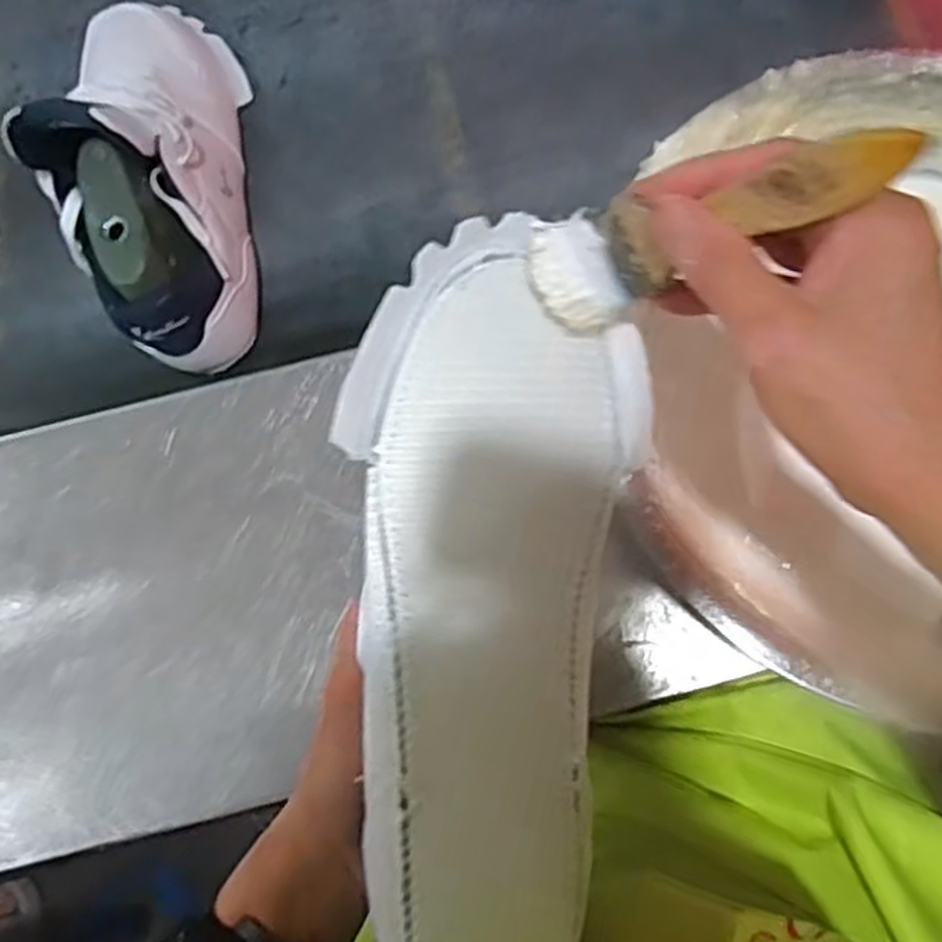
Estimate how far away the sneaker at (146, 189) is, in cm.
54.3
